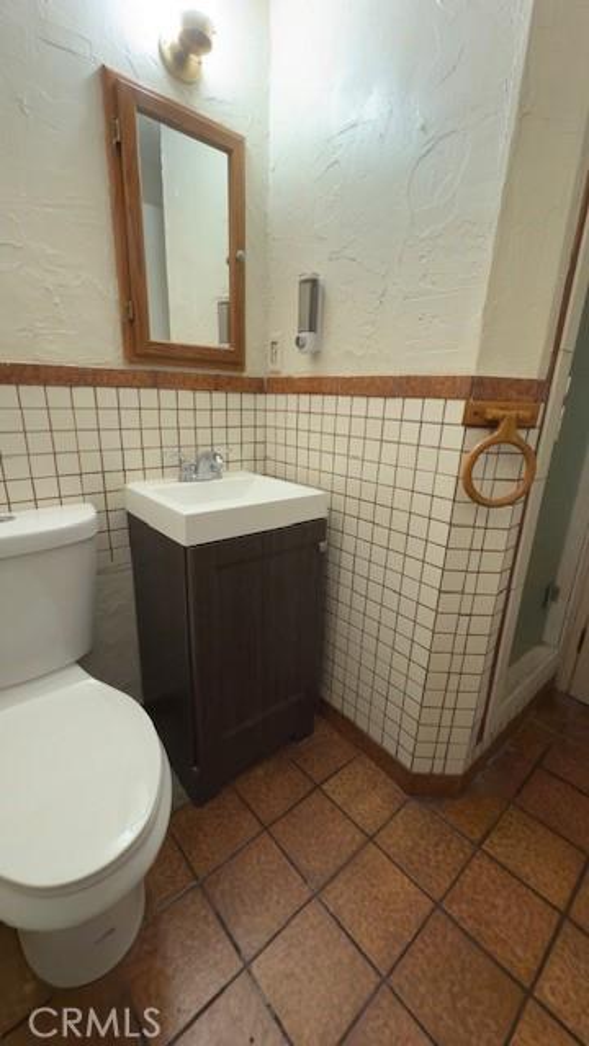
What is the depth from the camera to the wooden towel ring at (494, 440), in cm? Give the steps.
Opposite edges: (504, 413), (504, 508)
Actual size across the line of sight ~ 20.9 cm
Size in pixels = 508 - 413 = 95 px
Focal length ~ 420 px
Distance = focal length * actual size / size in pixels = 420 * 20.9 / 95 = 92.4 cm
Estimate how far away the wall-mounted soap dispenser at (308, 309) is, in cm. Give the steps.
Opposite edges: (311, 274), (306, 354)
Actual size across the line of sight ~ 23.2 cm
Size in pixels = sqrt((311 - 306)**2 + (354 - 274)**2) = 80 px
Distance = focal length * actual size / size in pixels = 420 * 23.2 / 80 = 121.8 cm
